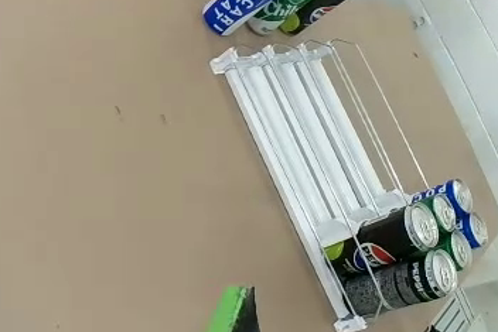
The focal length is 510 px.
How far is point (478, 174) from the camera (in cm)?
113.9
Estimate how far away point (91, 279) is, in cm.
40.5
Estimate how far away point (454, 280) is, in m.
0.56
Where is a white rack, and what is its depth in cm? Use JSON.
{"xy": [333, 191], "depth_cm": 69.9}
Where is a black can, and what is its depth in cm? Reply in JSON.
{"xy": [401, 235], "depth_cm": 54.6}
